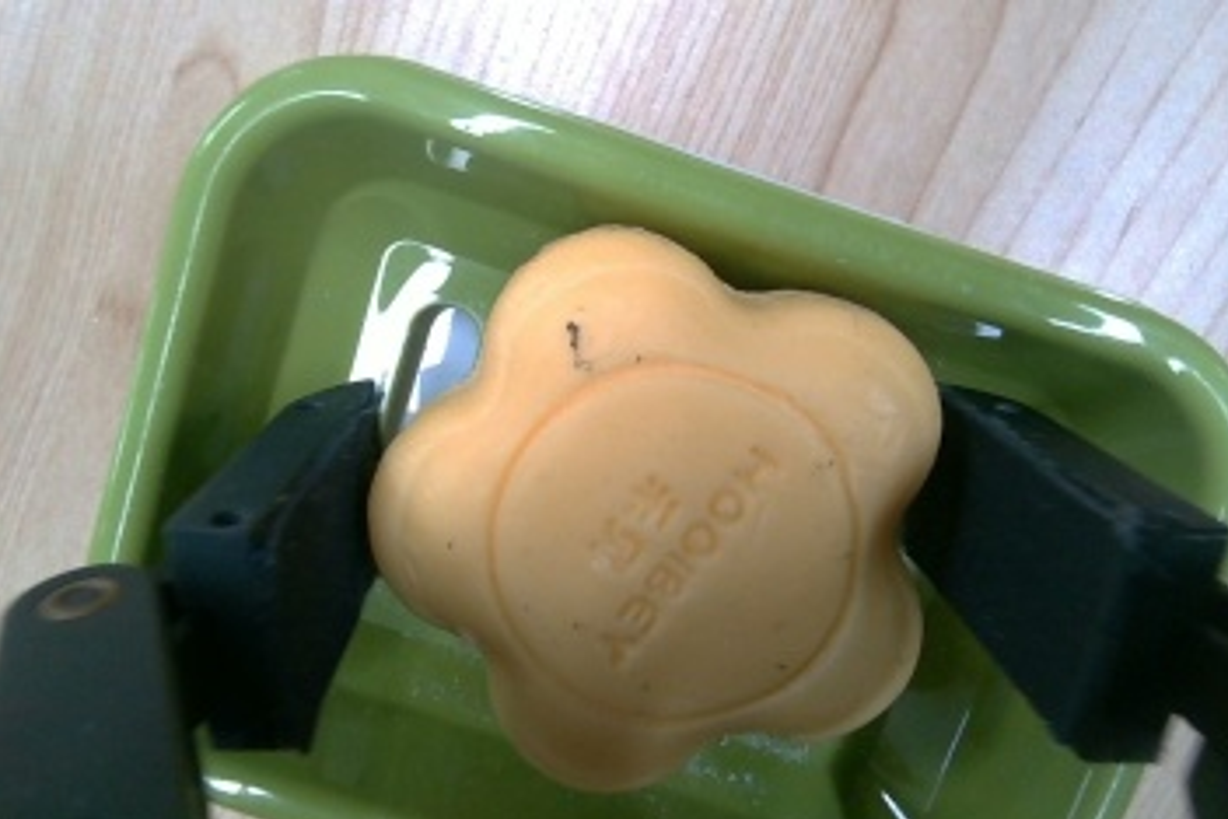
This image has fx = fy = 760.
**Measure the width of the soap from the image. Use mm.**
Best guess: 56mm.

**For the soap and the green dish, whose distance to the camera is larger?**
The green dish, by depth.

